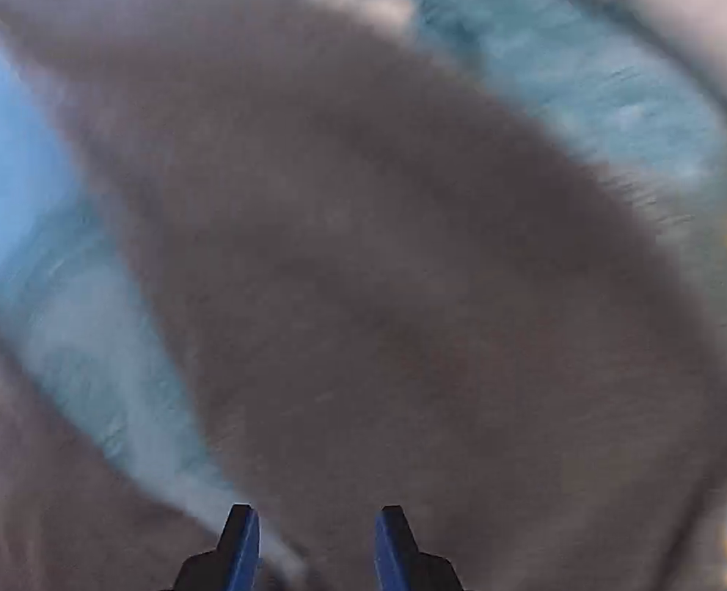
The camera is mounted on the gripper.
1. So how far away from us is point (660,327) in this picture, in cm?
17.6 centimetres
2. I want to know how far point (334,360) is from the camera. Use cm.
18.2 centimetres
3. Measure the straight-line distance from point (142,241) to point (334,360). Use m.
0.108 metres
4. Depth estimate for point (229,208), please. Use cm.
19.3 centimetres
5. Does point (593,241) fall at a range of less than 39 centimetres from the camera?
Yep
